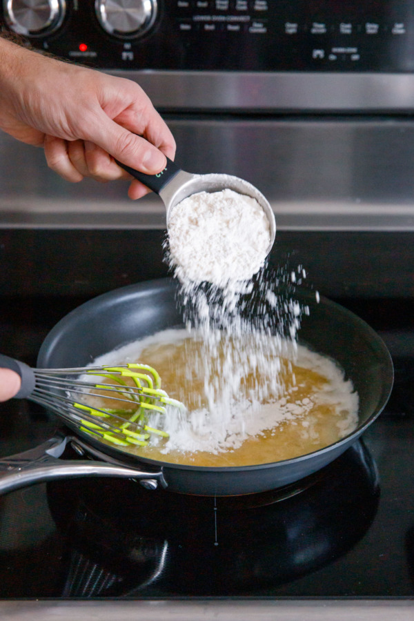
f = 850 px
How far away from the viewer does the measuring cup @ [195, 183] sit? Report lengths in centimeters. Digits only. 60.9
